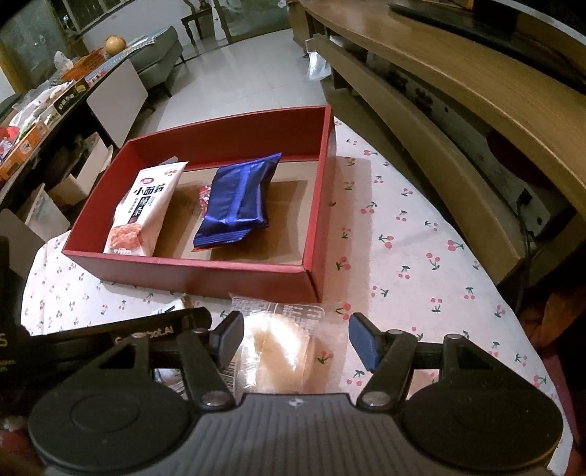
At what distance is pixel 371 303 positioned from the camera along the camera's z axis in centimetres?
21.1

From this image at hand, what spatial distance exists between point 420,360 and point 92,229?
34.9 centimetres

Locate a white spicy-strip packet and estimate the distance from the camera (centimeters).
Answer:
(145, 208), 24.7 centimeters

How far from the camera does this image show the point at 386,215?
251mm

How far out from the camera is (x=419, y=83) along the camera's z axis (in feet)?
0.939

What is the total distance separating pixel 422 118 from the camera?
0.255 metres

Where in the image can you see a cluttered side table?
[48, 109]

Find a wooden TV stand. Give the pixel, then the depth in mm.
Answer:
(488, 88), 150 mm

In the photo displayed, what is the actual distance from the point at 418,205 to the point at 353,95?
1.783ft

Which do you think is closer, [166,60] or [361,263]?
[361,263]

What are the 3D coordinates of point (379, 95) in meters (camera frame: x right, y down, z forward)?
(0.118, -0.224, 0.326)

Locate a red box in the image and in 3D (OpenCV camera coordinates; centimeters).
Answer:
(205, 273), at (-6.4, 1.4, 18.6)

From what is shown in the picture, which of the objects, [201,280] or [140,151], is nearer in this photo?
[201,280]

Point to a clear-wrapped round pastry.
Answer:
(278, 347)

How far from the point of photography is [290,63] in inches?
46.88

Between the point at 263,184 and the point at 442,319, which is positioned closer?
the point at 442,319

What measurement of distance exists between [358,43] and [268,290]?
12.97 inches

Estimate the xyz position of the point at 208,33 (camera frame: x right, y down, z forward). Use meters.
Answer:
(-0.974, -2.436, 2.163)

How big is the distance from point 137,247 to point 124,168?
0.159 meters

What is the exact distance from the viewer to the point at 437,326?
190 millimetres

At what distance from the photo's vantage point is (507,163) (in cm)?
18.6

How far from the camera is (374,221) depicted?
0.822 feet

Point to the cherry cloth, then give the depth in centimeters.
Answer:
(421, 264), 21.9 centimeters
